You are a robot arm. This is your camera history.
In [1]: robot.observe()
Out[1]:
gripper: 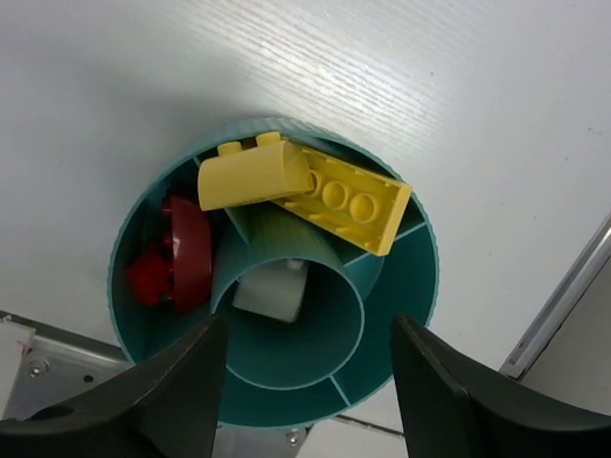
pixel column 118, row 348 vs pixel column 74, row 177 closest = Pixel column 74, row 177
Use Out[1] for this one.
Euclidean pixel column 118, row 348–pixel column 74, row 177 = 11.7 centimetres
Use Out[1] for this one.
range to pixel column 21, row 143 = 25.4 centimetres
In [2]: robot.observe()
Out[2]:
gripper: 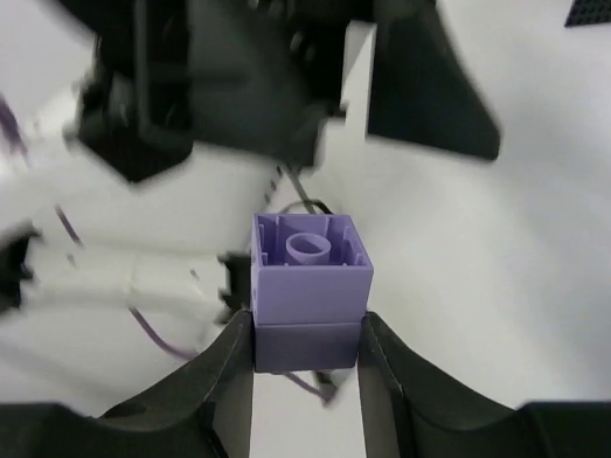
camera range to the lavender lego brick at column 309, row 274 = 12.2 centimetres
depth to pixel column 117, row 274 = 46.4 centimetres
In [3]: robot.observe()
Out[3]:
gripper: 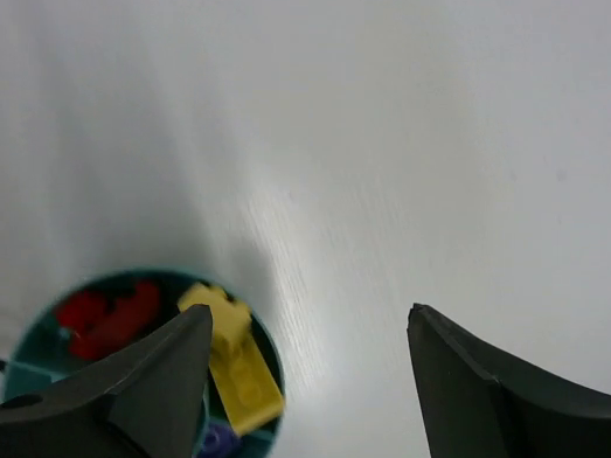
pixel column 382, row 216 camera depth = 37.4 centimetres
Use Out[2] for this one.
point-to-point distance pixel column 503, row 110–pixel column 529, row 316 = 19.4 centimetres
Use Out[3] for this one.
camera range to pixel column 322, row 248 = 36.3 centimetres
